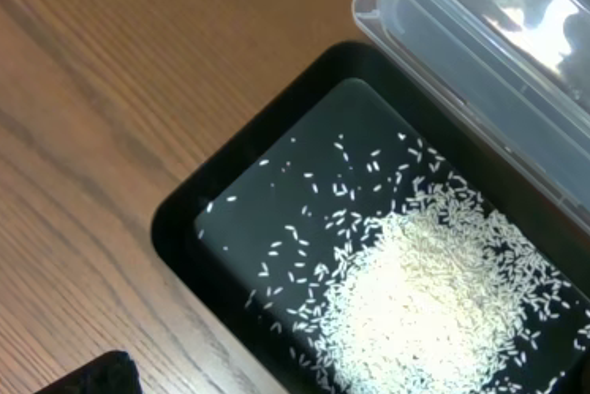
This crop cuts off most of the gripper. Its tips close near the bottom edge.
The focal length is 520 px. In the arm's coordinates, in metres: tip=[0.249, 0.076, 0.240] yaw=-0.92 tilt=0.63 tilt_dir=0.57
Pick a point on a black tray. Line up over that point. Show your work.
Black tray: pixel (206, 263)
Where the gripper would land: (334, 310)
Offset right in the picture: about -0.085 m
Offset up in the picture: about 0.029 m
Picture right, in the arm's axes = (cos(yaw), sin(yaw)) = (cos(-0.92), sin(-0.92)) = (0.606, -0.796)
Picture up, in the arm's axes = (-sin(yaw), cos(yaw)) = (0.796, 0.606)
Move = offset right * picture right + offset up * picture up = -0.085 * (0.606, -0.796) + 0.029 * (0.796, 0.606) = (-0.028, 0.085) m
Goal = tip + move = (0.249, 0.076) + (-0.028, 0.085) = (0.221, 0.161) m
Length of the move = sqrt((-0.028)^2 + 0.085^2) = 0.089 m
Already lined up (within 0.02 m)? 0.089 >= 0.02, so no
